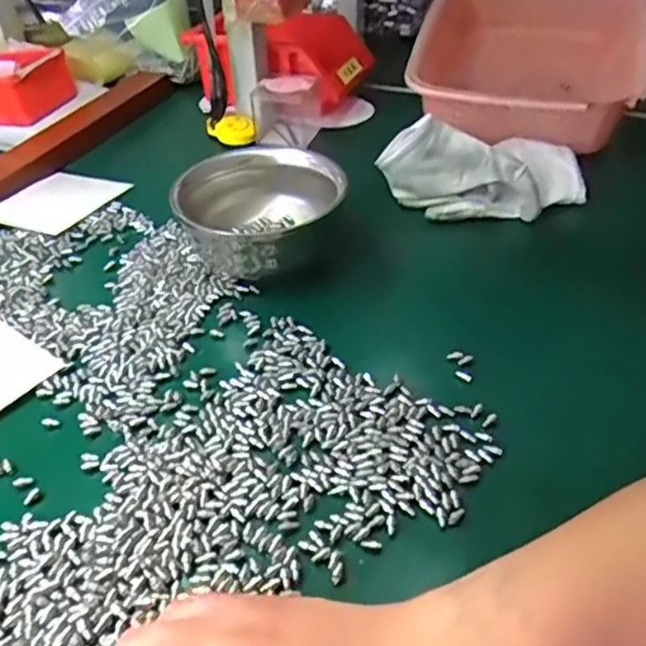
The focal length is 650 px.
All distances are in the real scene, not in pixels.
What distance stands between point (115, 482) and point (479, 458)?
0.658 feet

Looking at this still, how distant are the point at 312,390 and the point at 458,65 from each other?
0.57m

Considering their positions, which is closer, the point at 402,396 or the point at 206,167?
the point at 402,396

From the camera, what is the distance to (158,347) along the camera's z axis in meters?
0.44

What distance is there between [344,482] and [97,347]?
0.658 ft

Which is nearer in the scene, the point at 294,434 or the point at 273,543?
the point at 273,543

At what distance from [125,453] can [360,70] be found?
528 millimetres

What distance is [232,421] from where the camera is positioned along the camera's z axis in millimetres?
383

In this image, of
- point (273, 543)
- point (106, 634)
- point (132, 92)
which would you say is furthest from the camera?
point (132, 92)

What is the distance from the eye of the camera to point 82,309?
471 mm

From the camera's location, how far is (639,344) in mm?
515

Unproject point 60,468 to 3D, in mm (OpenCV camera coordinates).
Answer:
(-148, 82, 365)

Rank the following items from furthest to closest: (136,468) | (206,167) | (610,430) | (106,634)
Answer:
(610,430)
(206,167)
(136,468)
(106,634)

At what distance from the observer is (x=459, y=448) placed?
1.186ft

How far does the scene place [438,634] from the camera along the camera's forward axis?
22.9cm

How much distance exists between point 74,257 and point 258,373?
214mm

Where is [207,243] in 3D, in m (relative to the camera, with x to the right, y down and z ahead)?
(-0.080, -0.055, 0.449)

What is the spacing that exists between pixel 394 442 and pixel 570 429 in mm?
286

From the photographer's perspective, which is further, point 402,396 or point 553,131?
point 553,131

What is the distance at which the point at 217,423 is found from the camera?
38.3 cm

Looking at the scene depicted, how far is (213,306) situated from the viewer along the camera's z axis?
47.0 centimetres

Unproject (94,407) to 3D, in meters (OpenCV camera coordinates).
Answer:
(-0.141, 0.052, 0.398)

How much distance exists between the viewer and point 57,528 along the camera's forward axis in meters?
0.33
